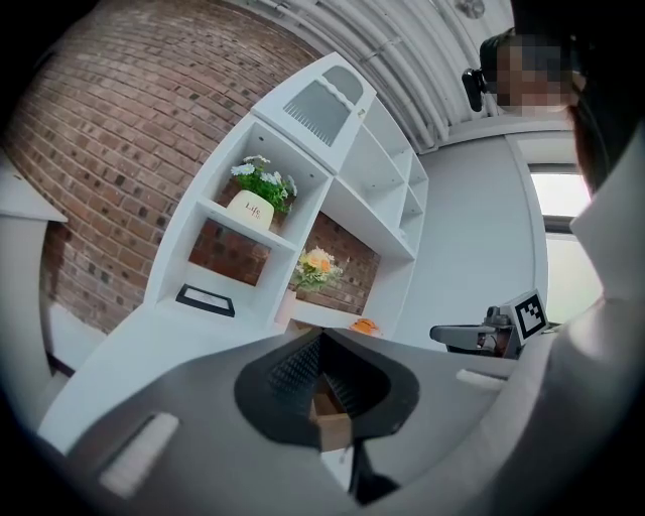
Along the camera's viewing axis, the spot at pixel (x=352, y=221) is 69.1 cm out.
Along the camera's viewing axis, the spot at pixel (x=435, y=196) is 117.1 cm out.
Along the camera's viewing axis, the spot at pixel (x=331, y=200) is 58.7 cm out.
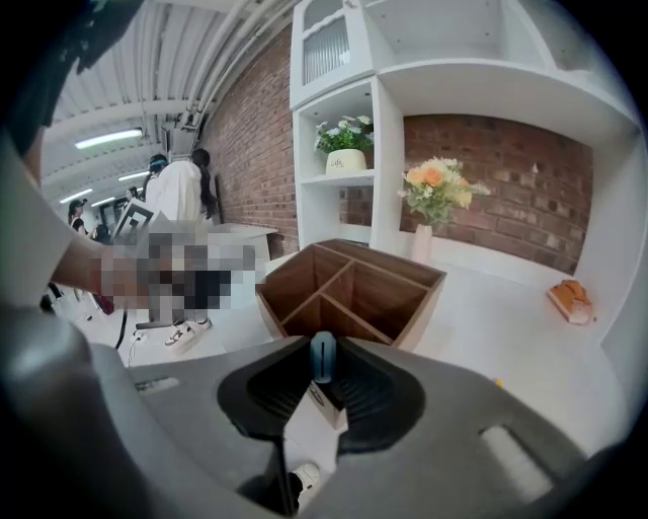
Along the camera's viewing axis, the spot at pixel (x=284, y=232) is 113.1 cm out.
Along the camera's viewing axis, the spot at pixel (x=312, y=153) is 46.8 cm out.
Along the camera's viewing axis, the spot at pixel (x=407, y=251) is 52.3 cm out.
